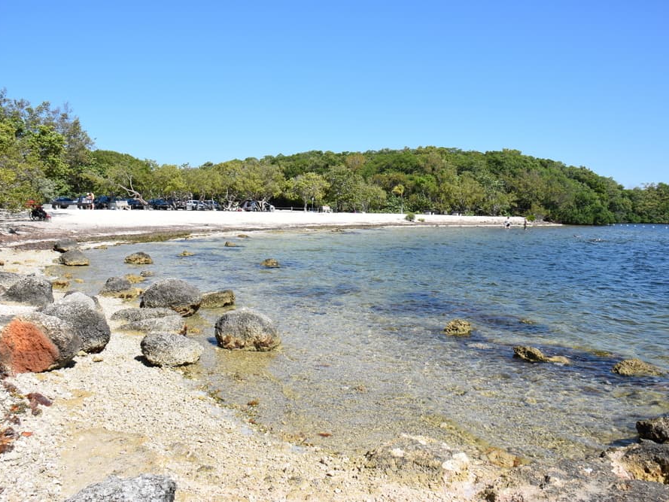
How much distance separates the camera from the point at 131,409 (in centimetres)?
727

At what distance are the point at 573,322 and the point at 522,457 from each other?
33.1ft

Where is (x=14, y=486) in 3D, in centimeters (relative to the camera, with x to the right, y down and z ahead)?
(-334, 246, 489)

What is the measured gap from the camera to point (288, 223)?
65079 millimetres

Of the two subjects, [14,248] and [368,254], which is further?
[368,254]

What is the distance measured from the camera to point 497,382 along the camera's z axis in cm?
939

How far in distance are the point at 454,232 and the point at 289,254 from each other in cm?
4500

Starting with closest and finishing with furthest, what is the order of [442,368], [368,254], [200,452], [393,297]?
[200,452] → [442,368] → [393,297] → [368,254]

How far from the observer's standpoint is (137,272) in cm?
2194

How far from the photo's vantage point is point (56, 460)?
5.57 metres

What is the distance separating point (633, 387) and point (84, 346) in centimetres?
1127

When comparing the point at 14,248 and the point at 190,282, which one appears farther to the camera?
the point at 14,248

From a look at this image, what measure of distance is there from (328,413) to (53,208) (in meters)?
60.6

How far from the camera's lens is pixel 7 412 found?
6.33 metres

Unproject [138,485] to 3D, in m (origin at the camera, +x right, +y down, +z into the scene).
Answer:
(-1.86, 2.22, 4.41)

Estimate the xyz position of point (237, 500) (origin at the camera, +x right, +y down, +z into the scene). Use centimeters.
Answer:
(-107, 274, 509)

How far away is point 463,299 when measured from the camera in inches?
730

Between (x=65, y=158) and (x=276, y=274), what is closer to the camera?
(x=276, y=274)

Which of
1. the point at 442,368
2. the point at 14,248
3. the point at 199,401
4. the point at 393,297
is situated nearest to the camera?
the point at 199,401

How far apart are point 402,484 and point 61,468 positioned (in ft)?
13.1

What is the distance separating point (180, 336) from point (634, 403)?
930 centimetres

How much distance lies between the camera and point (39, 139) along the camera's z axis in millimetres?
43017

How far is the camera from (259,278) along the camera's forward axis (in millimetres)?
22107
